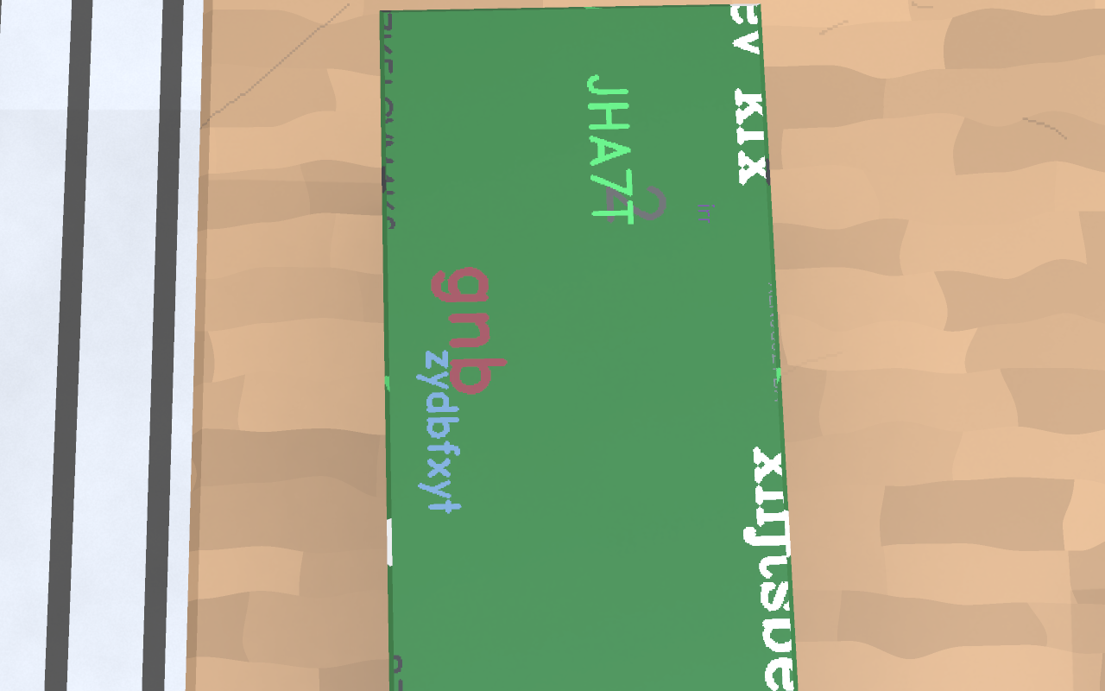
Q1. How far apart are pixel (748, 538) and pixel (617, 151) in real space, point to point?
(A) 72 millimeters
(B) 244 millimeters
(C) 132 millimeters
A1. A

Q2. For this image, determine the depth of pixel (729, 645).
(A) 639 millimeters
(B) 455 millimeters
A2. A

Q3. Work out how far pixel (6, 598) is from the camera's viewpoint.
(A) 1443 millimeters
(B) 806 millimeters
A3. A

